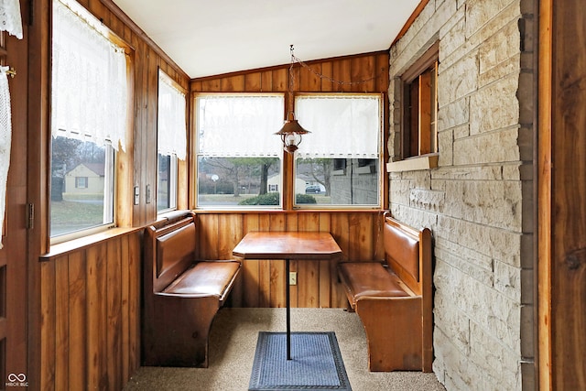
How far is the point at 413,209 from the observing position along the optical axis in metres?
2.80

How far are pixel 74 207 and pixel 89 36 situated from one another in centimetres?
91

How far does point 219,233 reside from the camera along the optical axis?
3.49 metres

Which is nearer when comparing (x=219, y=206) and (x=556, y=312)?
(x=556, y=312)

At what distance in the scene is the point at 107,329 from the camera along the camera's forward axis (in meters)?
2.06

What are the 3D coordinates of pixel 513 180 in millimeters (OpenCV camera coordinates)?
(926, -62, 1547)

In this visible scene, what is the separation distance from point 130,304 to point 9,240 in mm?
1077

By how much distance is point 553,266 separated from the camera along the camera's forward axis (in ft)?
4.70

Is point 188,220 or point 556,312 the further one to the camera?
point 188,220

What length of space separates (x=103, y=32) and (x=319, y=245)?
76.0 inches

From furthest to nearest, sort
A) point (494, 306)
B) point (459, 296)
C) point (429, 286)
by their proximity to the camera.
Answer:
point (429, 286) > point (459, 296) > point (494, 306)

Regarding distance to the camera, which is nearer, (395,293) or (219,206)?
(395,293)

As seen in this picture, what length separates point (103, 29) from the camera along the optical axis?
2.05 m

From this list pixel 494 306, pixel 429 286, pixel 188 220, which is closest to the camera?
pixel 494 306

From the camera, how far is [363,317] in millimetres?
2426

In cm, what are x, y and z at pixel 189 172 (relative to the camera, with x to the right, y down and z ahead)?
(-99, -22, 354)

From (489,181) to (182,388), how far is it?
2061mm

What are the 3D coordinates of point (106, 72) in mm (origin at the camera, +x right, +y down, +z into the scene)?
(-1065, -701, 2104)

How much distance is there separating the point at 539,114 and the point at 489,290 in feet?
2.69

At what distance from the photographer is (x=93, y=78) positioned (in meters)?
1.97

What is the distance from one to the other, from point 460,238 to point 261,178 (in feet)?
6.66

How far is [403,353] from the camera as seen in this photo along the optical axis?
2449 millimetres

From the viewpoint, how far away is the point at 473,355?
74.0 inches
